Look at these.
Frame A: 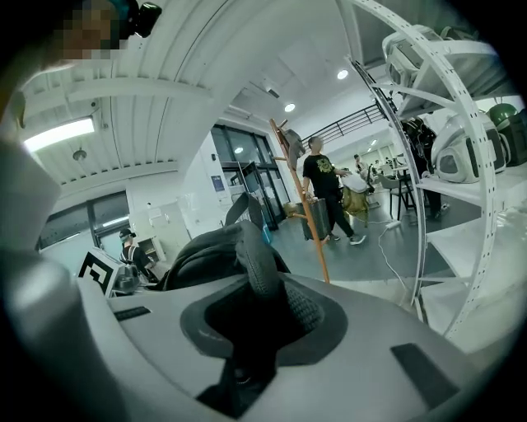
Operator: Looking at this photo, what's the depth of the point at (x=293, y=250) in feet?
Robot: 7.0 ft
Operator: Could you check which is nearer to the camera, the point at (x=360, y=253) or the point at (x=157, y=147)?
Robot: The point at (x=360, y=253)
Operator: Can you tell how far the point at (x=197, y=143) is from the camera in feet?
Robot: 6.4 ft
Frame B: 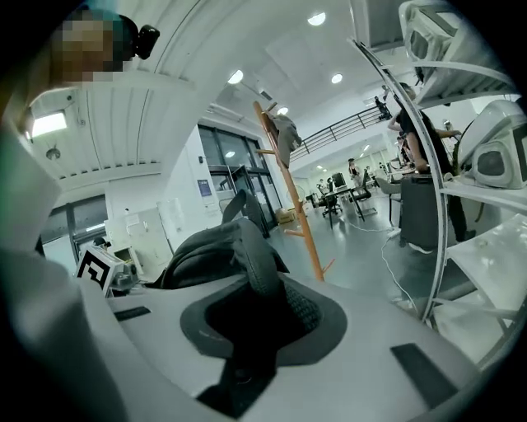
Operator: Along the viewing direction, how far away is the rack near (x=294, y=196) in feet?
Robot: 1.7 ft
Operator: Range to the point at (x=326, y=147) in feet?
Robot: 16.5 ft
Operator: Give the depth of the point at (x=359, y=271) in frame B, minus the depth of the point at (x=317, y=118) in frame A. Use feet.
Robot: -12.9 ft
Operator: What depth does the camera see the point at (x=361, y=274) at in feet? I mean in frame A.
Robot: 3.1 ft
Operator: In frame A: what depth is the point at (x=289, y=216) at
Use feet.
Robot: 16.7 ft
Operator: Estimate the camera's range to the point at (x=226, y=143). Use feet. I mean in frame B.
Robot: 14.4 ft
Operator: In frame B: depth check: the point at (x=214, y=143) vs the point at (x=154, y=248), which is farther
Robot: The point at (x=214, y=143)
